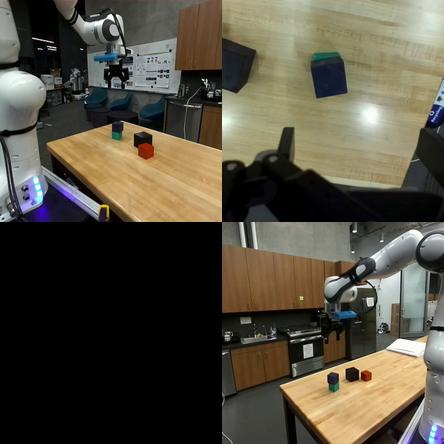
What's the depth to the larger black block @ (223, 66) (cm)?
about 34.2 centimetres

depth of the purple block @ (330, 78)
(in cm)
about 33.5 centimetres

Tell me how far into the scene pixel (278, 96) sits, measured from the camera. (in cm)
about 44.0 centimetres

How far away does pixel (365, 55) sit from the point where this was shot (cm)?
about 42.6 centimetres

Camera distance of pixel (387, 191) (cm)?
about 9.7 centimetres

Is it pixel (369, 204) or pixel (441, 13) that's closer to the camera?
pixel (369, 204)

